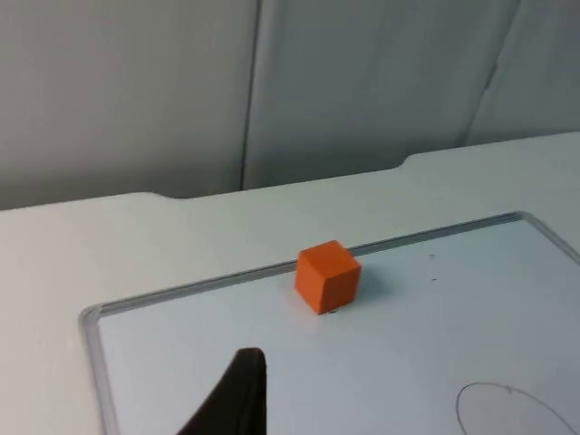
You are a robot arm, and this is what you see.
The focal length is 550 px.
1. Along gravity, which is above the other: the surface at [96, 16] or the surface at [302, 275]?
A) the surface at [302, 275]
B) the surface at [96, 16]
B) the surface at [96, 16]
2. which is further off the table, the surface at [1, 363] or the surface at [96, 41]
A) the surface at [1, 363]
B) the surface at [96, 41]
B) the surface at [96, 41]
